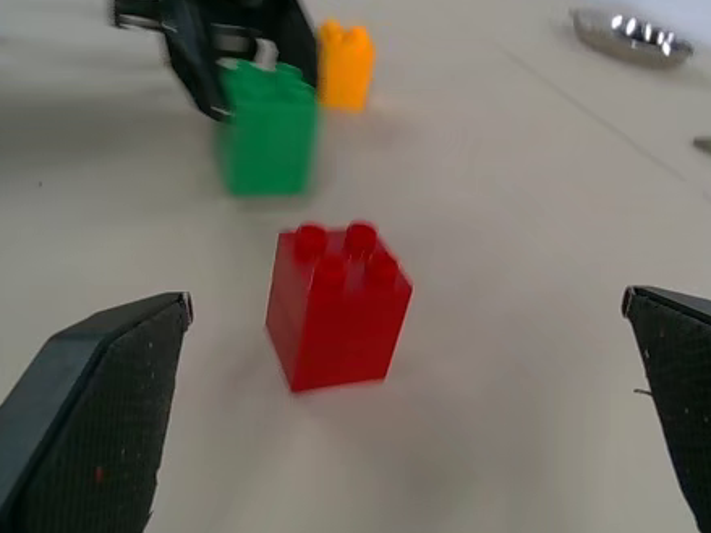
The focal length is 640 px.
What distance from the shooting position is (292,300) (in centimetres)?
18.2

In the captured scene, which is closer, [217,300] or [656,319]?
[656,319]

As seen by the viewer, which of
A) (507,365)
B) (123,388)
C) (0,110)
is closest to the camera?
(123,388)

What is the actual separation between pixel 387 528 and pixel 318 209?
0.151 metres

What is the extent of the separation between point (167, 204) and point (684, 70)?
604 mm

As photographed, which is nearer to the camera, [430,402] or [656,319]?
[656,319]

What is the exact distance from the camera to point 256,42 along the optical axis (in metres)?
0.297

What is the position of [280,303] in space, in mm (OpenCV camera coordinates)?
(-22, 11, 192)

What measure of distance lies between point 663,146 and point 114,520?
450 mm

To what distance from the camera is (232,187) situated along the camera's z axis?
0.265m

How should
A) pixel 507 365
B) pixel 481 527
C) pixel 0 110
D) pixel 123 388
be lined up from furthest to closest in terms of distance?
1. pixel 0 110
2. pixel 507 365
3. pixel 481 527
4. pixel 123 388

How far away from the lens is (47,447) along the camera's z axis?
0.200ft

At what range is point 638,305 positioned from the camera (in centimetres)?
9.8

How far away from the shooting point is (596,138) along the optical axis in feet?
1.377

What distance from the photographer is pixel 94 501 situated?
69 millimetres

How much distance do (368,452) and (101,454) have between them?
11.6cm

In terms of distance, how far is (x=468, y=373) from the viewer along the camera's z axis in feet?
0.690

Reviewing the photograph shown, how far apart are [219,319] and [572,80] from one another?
42.4 cm

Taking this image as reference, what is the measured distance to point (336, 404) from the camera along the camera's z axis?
0.622 feet

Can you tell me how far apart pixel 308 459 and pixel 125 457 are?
0.328ft

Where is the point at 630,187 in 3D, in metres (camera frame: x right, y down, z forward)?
(0.161, -0.047, 0.365)

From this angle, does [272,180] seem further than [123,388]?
Yes

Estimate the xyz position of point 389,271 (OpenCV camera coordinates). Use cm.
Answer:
(1.0, 0.1, 17.9)
